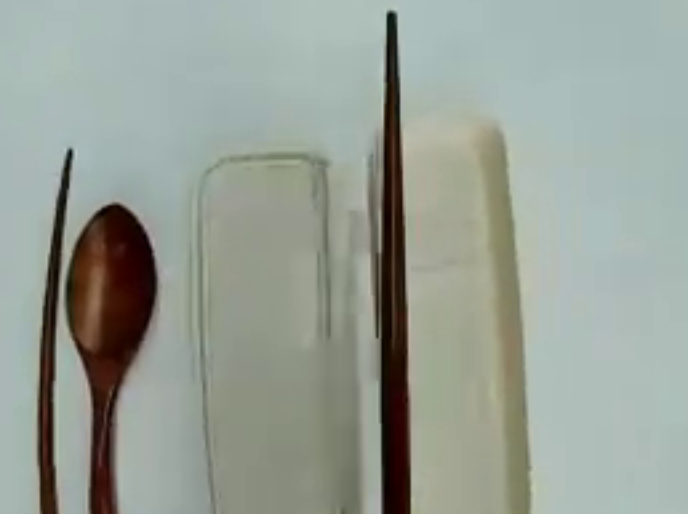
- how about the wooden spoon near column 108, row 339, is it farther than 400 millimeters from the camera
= No.
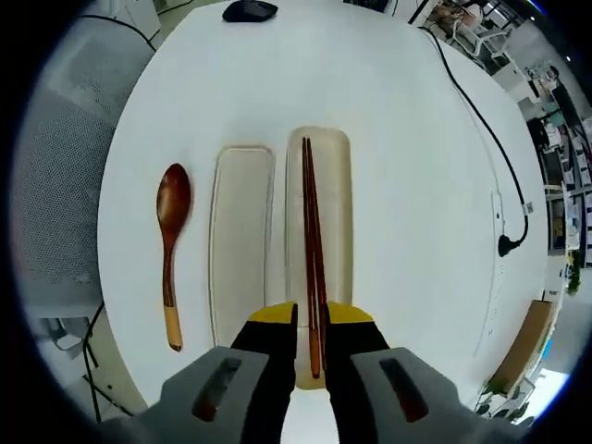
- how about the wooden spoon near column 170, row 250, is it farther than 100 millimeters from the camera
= Yes.
